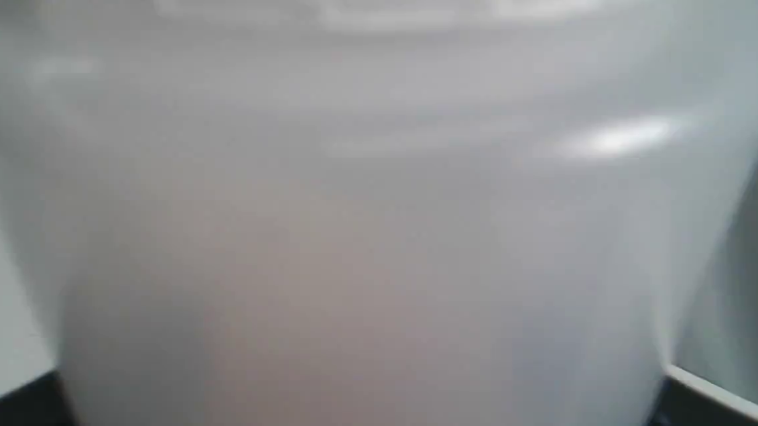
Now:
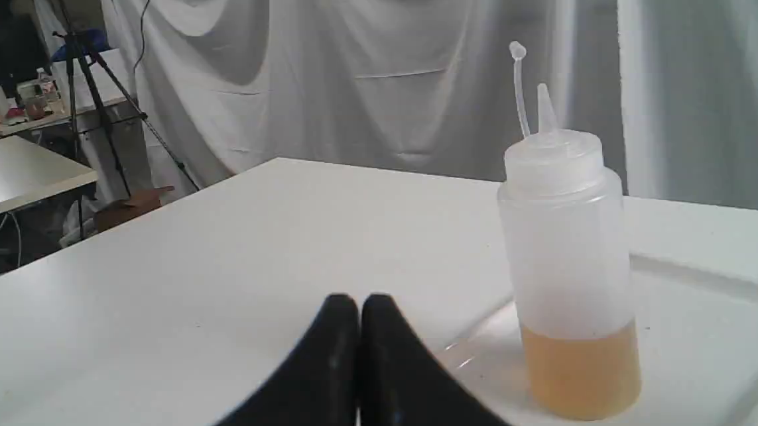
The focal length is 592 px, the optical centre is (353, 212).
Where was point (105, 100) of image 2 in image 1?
out of view
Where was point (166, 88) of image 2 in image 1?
out of view
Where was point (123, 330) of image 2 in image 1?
out of view
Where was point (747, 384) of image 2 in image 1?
out of view
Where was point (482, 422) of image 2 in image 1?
on the gripper
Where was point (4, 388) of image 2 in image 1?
out of view
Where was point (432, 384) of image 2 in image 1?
on the gripper
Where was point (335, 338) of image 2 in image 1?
on the gripper
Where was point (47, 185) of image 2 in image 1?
out of view
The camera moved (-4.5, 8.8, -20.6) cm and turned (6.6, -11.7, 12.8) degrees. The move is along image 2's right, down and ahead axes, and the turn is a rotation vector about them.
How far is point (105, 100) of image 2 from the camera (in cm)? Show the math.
Same point in image 1: out of view, so can't triangulate
Estimated depth: about 270.9 cm
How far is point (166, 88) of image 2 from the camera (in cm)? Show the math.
Same point in image 1: out of view, so can't triangulate
Estimated depth: about 256.9 cm
